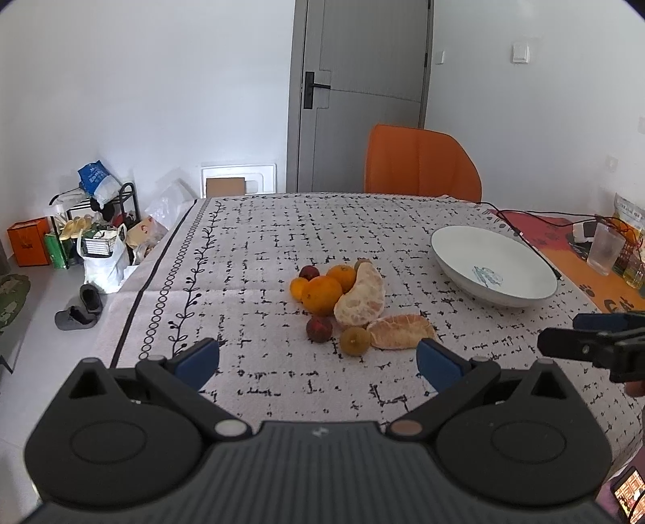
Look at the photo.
**Sorting detections by x ascending, would the white plate seen at column 491, row 266 come after or before an object sitting exactly at the image centre?
[A] before [B] after**
[B]

**After a vertical flip (top swapped with bottom), which half of the image would the white plate seen at column 491, row 266 be in, left or right?
[A] right [B] left**
[A]

